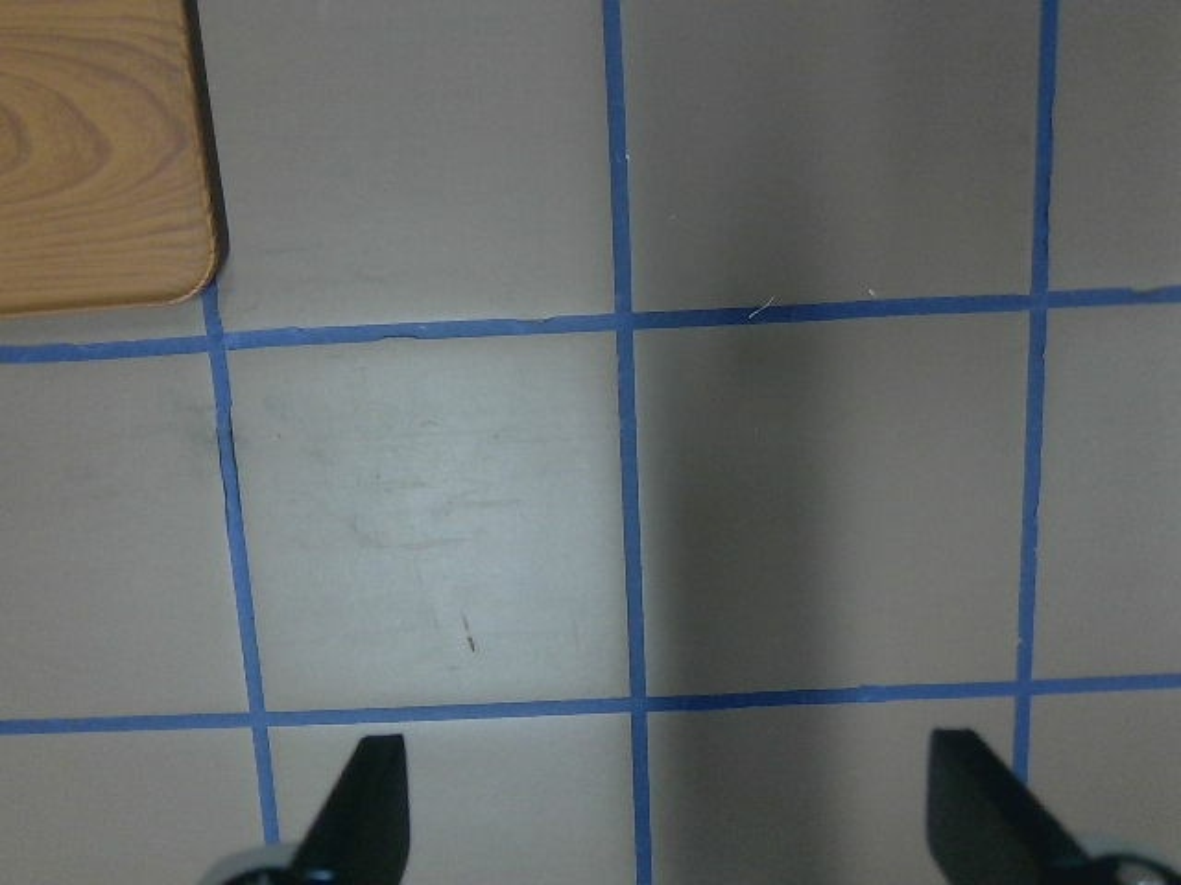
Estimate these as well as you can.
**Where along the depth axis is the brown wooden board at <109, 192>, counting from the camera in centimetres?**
Approximately 48.6 cm

